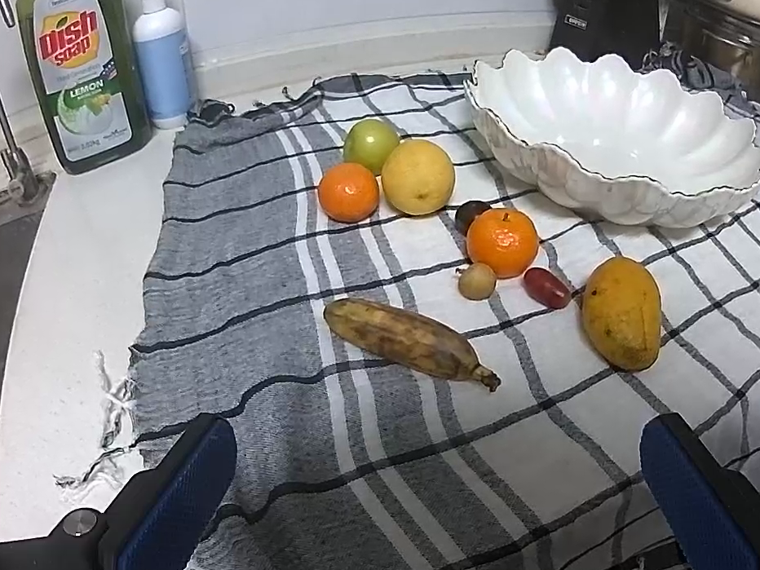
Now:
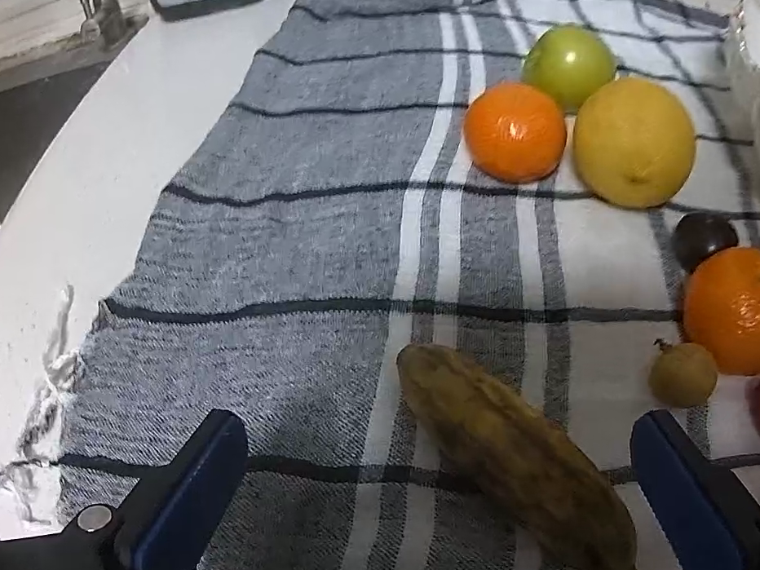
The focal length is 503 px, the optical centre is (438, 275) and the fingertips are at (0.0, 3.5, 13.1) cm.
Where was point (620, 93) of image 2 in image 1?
[402, 151]
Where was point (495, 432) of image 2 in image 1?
[383, 318]
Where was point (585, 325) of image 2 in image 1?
[416, 278]
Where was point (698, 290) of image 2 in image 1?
[472, 238]
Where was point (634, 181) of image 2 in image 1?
[421, 197]
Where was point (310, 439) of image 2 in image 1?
[291, 366]
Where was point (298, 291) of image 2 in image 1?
[255, 305]
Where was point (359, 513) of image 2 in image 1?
[330, 391]
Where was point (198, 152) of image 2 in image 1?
[157, 251]
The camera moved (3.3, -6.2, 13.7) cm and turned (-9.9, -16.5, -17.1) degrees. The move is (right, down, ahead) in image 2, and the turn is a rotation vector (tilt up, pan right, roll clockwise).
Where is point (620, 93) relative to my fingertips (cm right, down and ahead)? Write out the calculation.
In image 1: (402, 151)
Lens distortion: too large to triangulate
Depth by eye ~ 18.7 cm
Right of the camera ~ 7.5 cm
Down from the camera ~ -7.5 cm
Offset = (right, down, depth) - fingertips = (7.5, -7.5, 18.7) - (0.0, 3.5, 13.1) = (7.5, -11.0, 5.6) cm
If I closed now, would that point be between the fingertips? no
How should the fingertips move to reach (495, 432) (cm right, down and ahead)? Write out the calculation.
In image 1: (383, 318)
Lens distortion: small
With the camera's turn undone = (383, 318) rotated by (9.9, 16.5, 17.1) degrees = (530, 235)
Shift in y = 235 - 432 = -197 px
Pixels from centre = 235 - 275 = -40 px
Depth = (focal length * move down - pixels from centre * move ahead) / shift = (503 * (-6.2) - (-40) * 13.7) / (-197) = (-3118.6 - (-548)) / (-197) = -2570.6 / (-197) = 13.0 cm
Right of the camera = (x - centre x) * depth / focal length = (495 - 438) * 13.0 / 503 = 1.5 cm
Down from the camera = (y - centre y) * depth / focal length = (432 - 275) * 13.0 / 503 = 4.1 cm
Offset = (right, down, depth) - fingertips = (1.5, 4.1, 13.0) - (0.0, 3.5, 13.1) = (1.5, 0.6, -0.1) cm
If I closed now, would that point be between the fingertips? yes
